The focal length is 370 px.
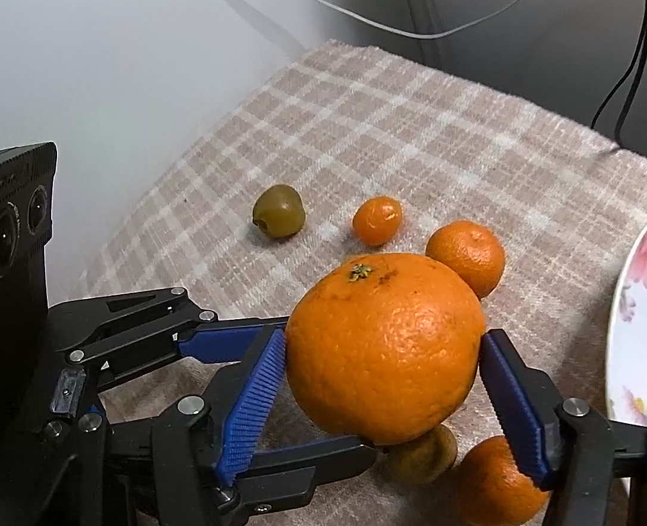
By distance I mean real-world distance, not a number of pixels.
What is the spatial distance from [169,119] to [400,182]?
0.804ft

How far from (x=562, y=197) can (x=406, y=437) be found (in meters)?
0.152

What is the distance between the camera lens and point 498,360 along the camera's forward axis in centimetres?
9.3

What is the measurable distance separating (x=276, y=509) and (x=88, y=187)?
13.30 inches

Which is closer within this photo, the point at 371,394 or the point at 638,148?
the point at 371,394

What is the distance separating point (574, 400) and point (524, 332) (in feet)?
0.275

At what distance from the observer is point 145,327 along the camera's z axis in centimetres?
14.1

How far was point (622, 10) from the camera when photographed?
17.3 centimetres

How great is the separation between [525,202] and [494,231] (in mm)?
26

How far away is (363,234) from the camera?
0.194 metres

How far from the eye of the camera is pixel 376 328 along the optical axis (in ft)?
0.348

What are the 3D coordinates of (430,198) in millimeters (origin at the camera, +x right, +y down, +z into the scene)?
(61, -37, 201)

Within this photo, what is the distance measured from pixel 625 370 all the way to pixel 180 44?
39.5 cm

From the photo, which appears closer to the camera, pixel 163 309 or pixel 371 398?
pixel 371 398

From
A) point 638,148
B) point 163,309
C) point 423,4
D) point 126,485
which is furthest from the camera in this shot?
point 423,4

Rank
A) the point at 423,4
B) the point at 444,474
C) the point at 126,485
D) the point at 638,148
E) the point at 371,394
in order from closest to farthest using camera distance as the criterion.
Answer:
the point at 126,485
the point at 371,394
the point at 444,474
the point at 638,148
the point at 423,4

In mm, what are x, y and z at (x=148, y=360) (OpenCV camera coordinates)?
(-76, 42, 140)

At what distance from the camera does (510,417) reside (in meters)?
0.080

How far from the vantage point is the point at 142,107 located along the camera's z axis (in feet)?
0.973

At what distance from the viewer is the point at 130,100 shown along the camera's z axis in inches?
11.22

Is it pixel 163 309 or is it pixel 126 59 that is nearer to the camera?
pixel 163 309

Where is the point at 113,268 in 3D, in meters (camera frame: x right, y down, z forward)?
(-0.194, 0.008, 0.297)

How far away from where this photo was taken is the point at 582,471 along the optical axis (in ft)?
0.158
